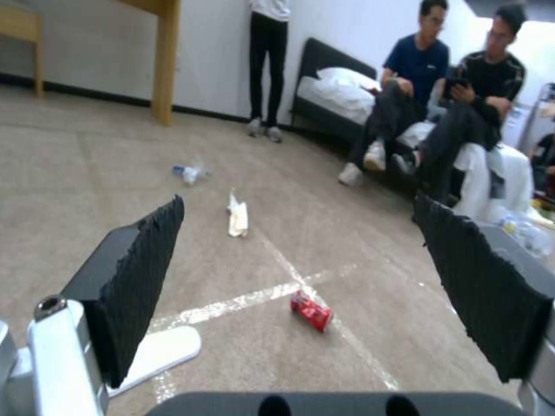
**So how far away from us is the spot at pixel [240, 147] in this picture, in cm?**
223.9 cm or so.

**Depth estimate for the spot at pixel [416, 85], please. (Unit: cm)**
226.0 cm from the camera.

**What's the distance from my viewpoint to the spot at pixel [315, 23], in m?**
Looks like 3.177 m.

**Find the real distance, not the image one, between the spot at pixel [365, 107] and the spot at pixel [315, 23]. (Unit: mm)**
They're about 1068 mm apart.

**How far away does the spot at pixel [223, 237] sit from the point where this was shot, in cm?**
Maybe 113.0 cm.

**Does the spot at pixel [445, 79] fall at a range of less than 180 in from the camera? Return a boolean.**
True

